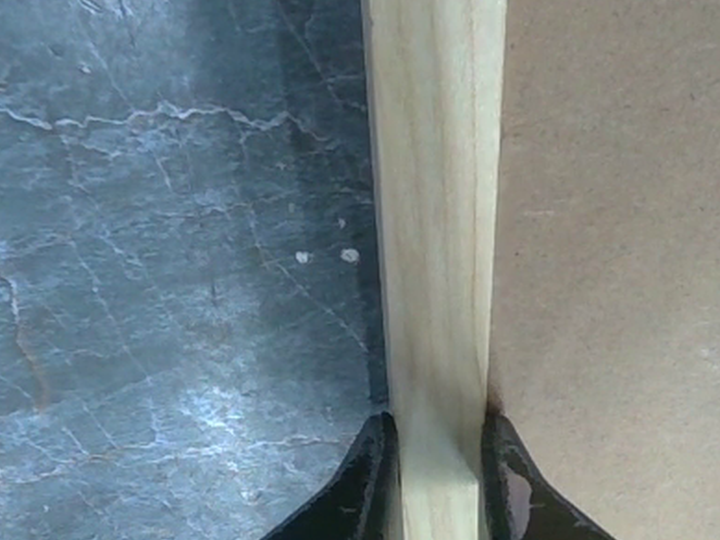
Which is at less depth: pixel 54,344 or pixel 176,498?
pixel 54,344
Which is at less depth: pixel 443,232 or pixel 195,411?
pixel 443,232
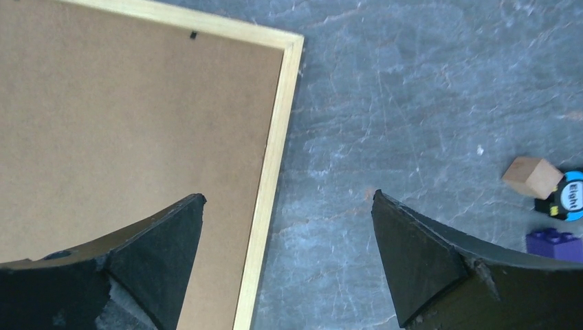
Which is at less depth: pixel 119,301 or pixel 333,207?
pixel 119,301
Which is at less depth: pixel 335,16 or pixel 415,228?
pixel 415,228
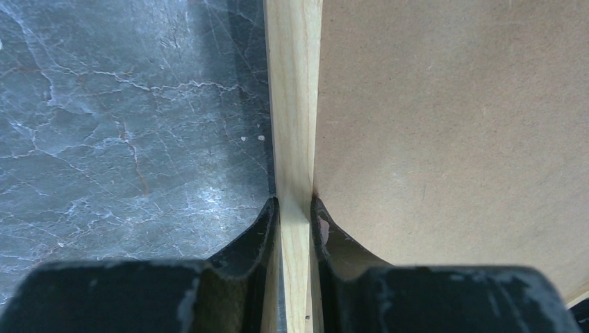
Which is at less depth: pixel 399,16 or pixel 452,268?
pixel 452,268
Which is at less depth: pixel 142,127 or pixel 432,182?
pixel 142,127
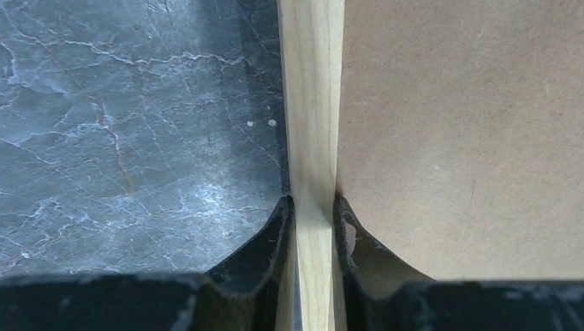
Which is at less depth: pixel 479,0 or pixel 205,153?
pixel 479,0
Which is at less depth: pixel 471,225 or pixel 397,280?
pixel 397,280
